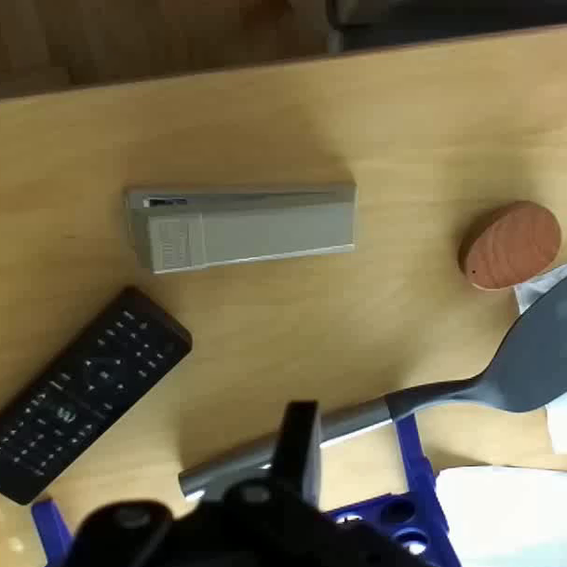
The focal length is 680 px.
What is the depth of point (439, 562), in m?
0.432
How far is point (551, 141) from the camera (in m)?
0.455
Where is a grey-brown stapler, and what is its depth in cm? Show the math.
Location: (247, 228)
Endpoints: (240, 187), (241, 263)
Apparent size = sqrt((241 - 240)^2 + (263 - 187)^2) = 76 px
Actual size ≈ 4.6 cm
Distance = focal length * actual size / apparent size = 680 * 4.6 / 76 = 41.2 cm
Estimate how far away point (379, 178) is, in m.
0.442
